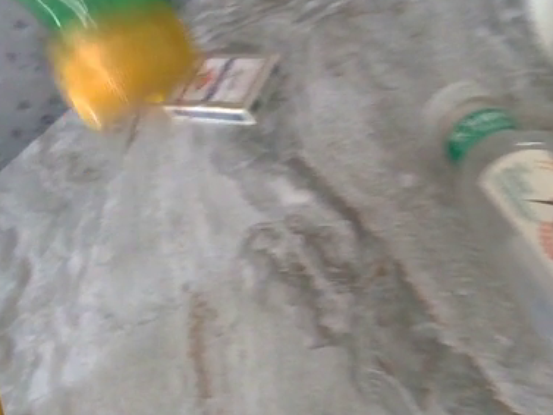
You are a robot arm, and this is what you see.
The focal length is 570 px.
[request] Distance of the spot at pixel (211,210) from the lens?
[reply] 0.411 meters
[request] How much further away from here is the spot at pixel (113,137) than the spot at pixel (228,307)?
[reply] 0.158 meters
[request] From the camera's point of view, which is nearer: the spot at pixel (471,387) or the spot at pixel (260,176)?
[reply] The spot at pixel (471,387)
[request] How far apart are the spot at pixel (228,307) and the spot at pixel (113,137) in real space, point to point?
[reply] 0.234 meters
